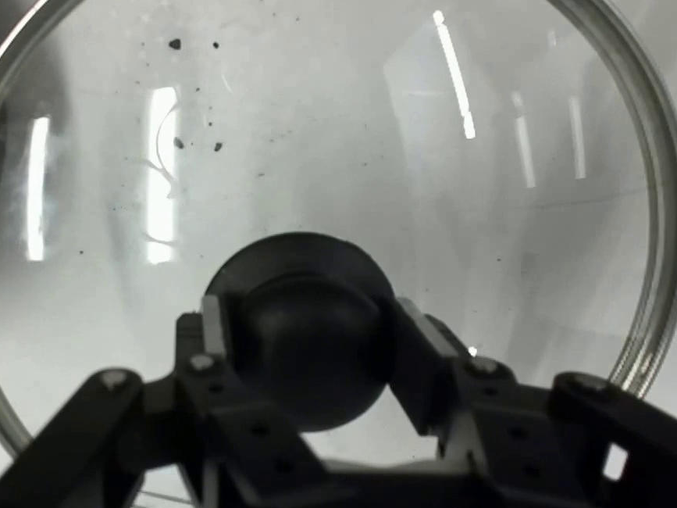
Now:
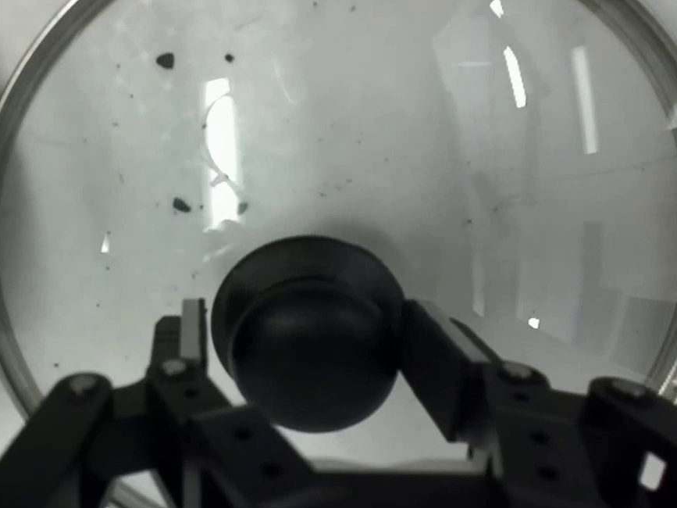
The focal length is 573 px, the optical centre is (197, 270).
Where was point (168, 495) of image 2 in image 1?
on the gripper
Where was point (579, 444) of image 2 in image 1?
on the gripper
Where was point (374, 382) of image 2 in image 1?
moved
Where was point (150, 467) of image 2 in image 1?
on the gripper
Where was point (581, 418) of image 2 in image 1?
on the gripper
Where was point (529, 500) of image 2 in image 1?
on the gripper
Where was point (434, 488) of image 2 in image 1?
on the gripper
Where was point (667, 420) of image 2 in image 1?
on the gripper
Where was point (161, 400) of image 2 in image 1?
on the gripper
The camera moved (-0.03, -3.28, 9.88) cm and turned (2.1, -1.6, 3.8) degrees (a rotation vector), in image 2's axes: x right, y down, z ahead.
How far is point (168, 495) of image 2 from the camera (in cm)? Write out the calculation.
Match in image 1: it moves with the camera, so can't triangulate
Depth ≈ 12.1 cm
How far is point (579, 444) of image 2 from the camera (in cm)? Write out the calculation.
Match in image 1: it moves with the camera, so can't triangulate
Depth ≈ 9.5 cm
